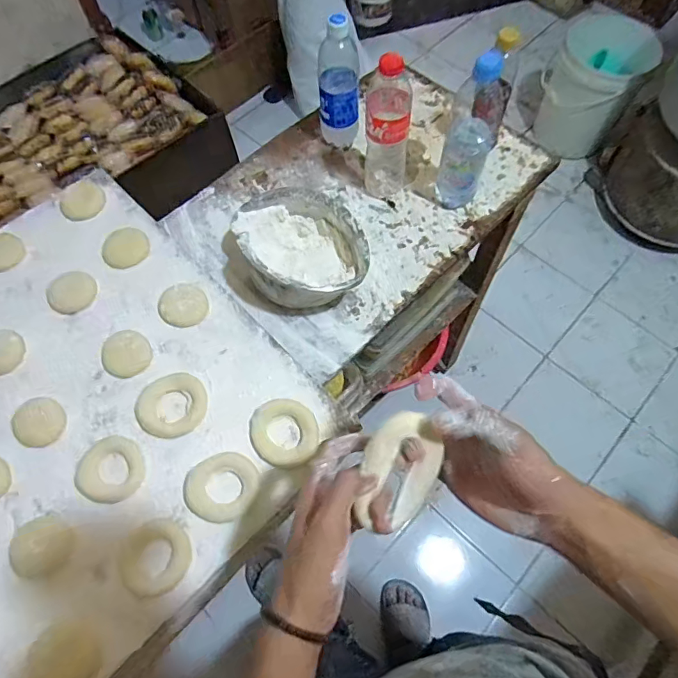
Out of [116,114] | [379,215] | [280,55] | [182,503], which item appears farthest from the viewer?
[280,55]

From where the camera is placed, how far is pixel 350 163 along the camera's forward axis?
0.86m

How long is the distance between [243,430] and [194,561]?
15.0cm

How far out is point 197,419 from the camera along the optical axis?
1.922 ft

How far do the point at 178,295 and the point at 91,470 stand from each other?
23.9 cm

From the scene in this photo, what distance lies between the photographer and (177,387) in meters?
0.60

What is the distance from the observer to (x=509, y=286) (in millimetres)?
1958

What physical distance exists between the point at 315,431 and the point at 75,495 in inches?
11.17

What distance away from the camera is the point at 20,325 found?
2.107 ft

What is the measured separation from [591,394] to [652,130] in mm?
972

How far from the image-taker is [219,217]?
0.81 metres

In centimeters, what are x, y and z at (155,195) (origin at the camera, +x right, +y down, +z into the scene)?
(-47.4, -37.0, 124.3)

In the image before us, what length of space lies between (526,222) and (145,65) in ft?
4.63

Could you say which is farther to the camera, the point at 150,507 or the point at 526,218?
the point at 526,218

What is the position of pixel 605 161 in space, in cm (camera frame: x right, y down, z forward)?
(102.7, -68.5, 185.9)

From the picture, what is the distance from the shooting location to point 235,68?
2132 mm

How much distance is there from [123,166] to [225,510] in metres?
1.04

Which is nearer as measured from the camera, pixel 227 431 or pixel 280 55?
pixel 227 431

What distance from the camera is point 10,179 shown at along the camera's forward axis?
1.23 m

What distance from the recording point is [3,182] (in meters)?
1.22

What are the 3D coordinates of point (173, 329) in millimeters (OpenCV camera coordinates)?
(-220, -13, 641)

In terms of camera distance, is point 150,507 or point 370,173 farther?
point 370,173

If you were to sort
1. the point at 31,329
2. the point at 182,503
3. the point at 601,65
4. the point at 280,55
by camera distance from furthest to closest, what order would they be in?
the point at 280,55 > the point at 601,65 > the point at 31,329 > the point at 182,503
